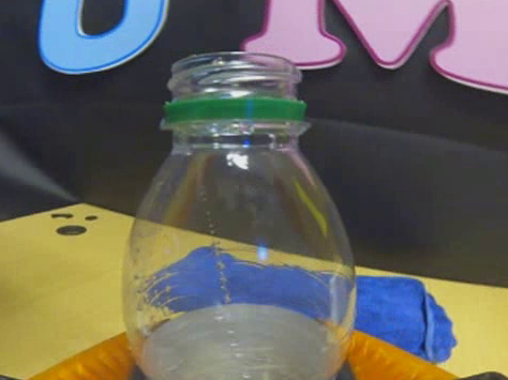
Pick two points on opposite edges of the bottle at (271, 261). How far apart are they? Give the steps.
Real span ~ 6.4 cm
Endpoints: (125, 261), (353, 261)
Apparent span = 353 - 125 = 228 px
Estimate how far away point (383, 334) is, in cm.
29.4
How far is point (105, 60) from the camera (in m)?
0.427
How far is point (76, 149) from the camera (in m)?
0.548
